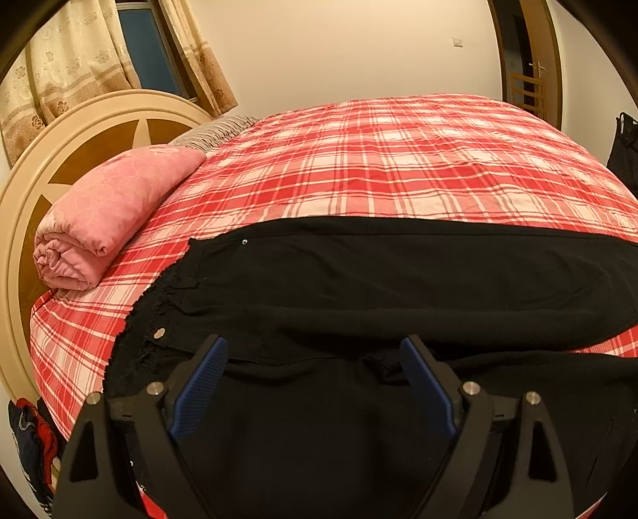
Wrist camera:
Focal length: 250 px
Query: Find the depth of pixel (283,63).
[A] 208.5 cm [B] 603.4 cm [C] 354.7 cm [D] 122.6 cm
Result: D
Query: Pixel (272,352) — depth?
[A] 17.1 cm [B] 30.5 cm
Result: A
Query: how far away is pixel (292,268) from the camera in this shot
[A] 25.1 cm [B] 11.7 cm
Result: A
Query: what is distance of pixel (299,215) to the camera
[A] 33.6 cm [B] 65.2 cm [C] 126.7 cm
Result: A
Query: Which has more distance from the camera: pixel (298,412) or pixel (303,290)?
[A] pixel (298,412) [B] pixel (303,290)
Result: B
Query: How far is pixel (256,306) from me, looking through this camera?
[A] 40.6 cm [B] 20.0 cm [C] 9.9 cm [D] 4.9 cm
Result: B
Query: How far is pixel (303,290) away from pixel (299,215)?
[A] 118.8 cm [B] 59.1 cm [C] 14.6 cm [D] 29.4 cm
Result: C
